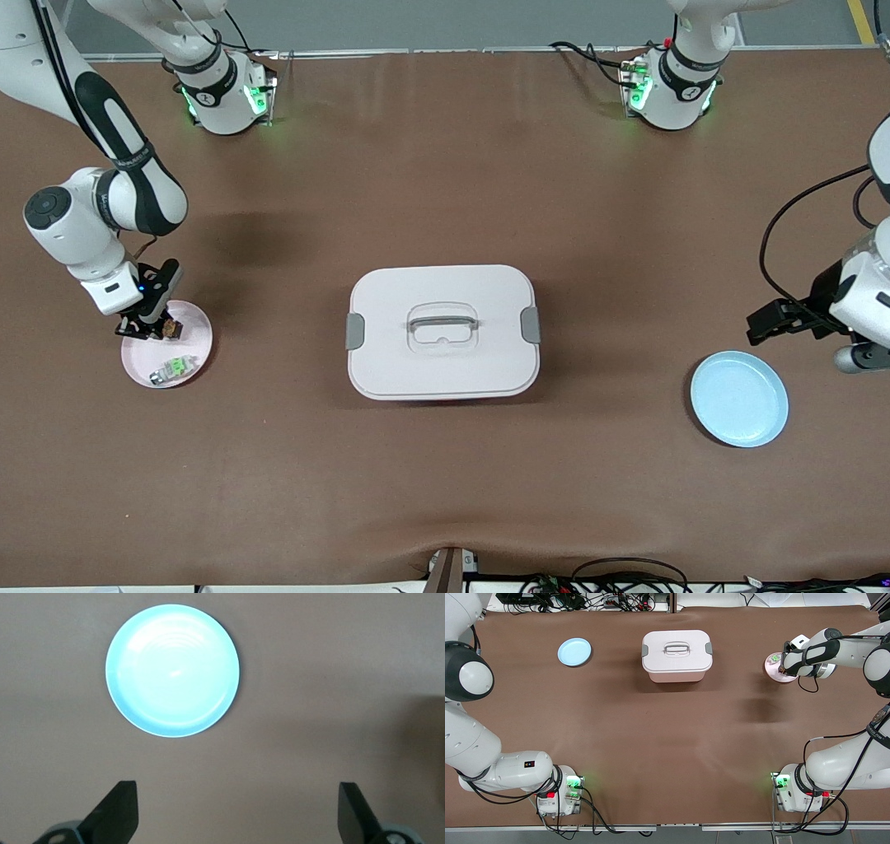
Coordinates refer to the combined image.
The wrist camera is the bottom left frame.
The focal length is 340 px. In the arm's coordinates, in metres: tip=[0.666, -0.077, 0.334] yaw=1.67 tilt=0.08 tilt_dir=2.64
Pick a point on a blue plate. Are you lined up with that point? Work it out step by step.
Blue plate: pixel (173, 671)
Spot straight below the gripper: (241, 710)
Error right in the picture ~ -0.097 m
Error up in the picture ~ 0.059 m
Picture right, in the arm's axes = (cos(yaw), sin(yaw)) = (cos(1.67), sin(1.67)) = (-0.099, 0.995)
Picture up, in the arm's axes = (-sin(yaw), cos(yaw)) = (-0.995, -0.099)
Move = error right * picture right + error up * picture up = -0.097 * (-0.099, 0.995) + 0.059 * (-0.995, -0.099) = (-0.049, -0.102) m
Goal = tip + move = (0.666, -0.077) + (-0.049, -0.102) = (0.617, -0.179) m
Distance to move = sqrt((-0.049)**2 + (-0.102)**2) = 0.113 m
Lined up (within 0.02 m)? 0.113 >= 0.02, so no
